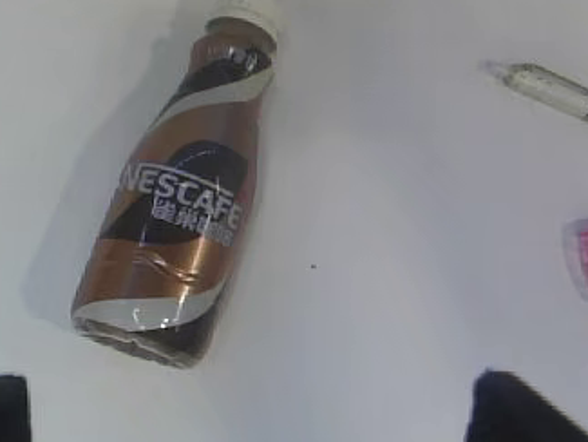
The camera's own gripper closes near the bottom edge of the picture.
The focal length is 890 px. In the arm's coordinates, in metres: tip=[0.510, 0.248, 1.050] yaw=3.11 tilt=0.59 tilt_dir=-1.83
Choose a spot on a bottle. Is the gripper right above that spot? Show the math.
Bottle: pixel (158, 272)
Spot straight below the gripper: (146, 402)
Error right in the picture ≈ 0.000 m
Error up in the picture ≈ 0.049 m
Picture right, in the arm's axes = (cos(yaw), sin(yaw)) = (cos(3.11), sin(3.11)) = (-1.000, 0.032)
Picture up, in the arm's axes = (-sin(yaw), cos(yaw)) = (-0.032, -1.000)
Move = error right × picture right + error up × picture up = 0.000 × (-1.000, 0.032) + 0.049 × (-0.032, -1.000) = (-0.002, -0.049) m
New position = tip + move = (0.510, 0.248) + (-0.002, -0.049) = (0.508, 0.199) m
Length of the move = √((-0.002)² + (-0.049)²) = 0.049 m
Lined up (within 0.02 m)? 0.049 ≥ 0.02, so no
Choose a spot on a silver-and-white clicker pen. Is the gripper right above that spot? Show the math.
Silver-and-white clicker pen: pixel (529, 78)
Spot straight below the gripper: (146, 402)
Error right in the picture ≈ 0.182 m
Error up in the picture ≈ 0.155 m
Picture right, in the arm's axes = (cos(yaw), sin(yaw)) = (cos(3.11), sin(3.11)) = (-1.000, 0.032)
Picture up, in the arm's axes = (-sin(yaw), cos(yaw)) = (-0.032, -1.000)
Move = error right × picture right + error up × picture up = 0.182 × (-1.000, 0.032) + 0.155 × (-0.032, -1.000) = (-0.187, -0.149) m
New position = tip + move = (0.510, 0.248) + (-0.187, -0.149) = (0.323, 0.099) m
Length of the move = √((-0.187)² + (-0.149)²) = 0.239 m
Lined up (within 0.02 m)? 0.239 ≥ 0.02, so no
